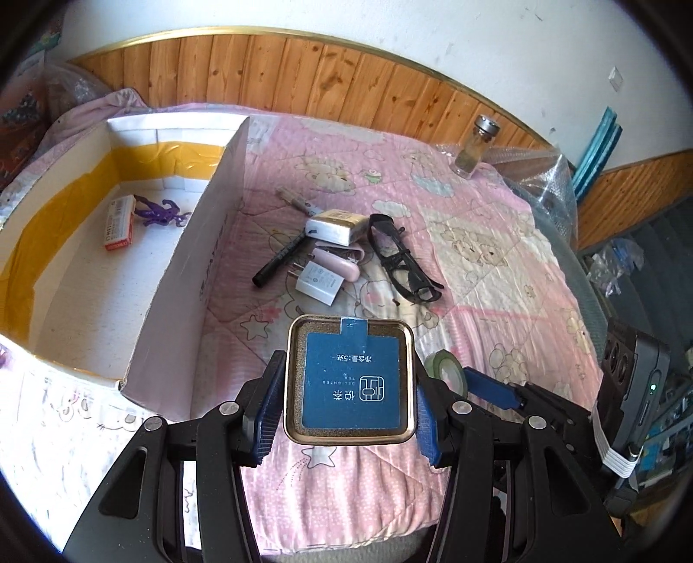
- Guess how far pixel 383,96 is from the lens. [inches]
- 22.2 in
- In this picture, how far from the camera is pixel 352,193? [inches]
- 16.3 in
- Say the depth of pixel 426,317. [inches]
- 12.0 in
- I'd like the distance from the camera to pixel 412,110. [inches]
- 23.6 in
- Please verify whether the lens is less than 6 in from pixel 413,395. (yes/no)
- yes
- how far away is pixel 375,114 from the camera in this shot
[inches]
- 23.9 in
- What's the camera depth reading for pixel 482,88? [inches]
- 20.7 in
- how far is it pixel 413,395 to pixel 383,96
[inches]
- 28.4 in
